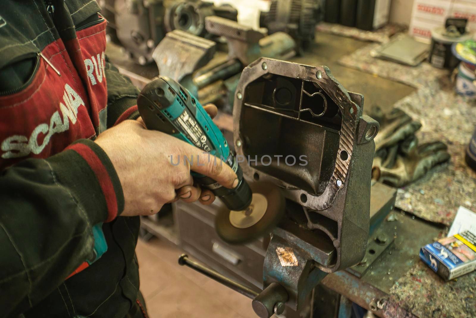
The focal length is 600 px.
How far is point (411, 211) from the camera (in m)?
0.918
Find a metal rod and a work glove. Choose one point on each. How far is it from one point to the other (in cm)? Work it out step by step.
Metal rod: at (217, 276), depth: about 82.2 cm
Work glove: at (403, 150), depth: about 104.2 cm
Difference in the image plane: about 36.3 cm
Depth difference = 104.2 - 82.2 = 22.0 cm
Distance = sqrt(difference in the image plane^2 + depth difference^2) = sqrt(36.3^2 + 22.0^2) = 42.4 cm
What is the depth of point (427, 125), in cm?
113.0
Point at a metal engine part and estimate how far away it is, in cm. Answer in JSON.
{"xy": [313, 177], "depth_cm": 77.4}
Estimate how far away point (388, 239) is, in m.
0.853
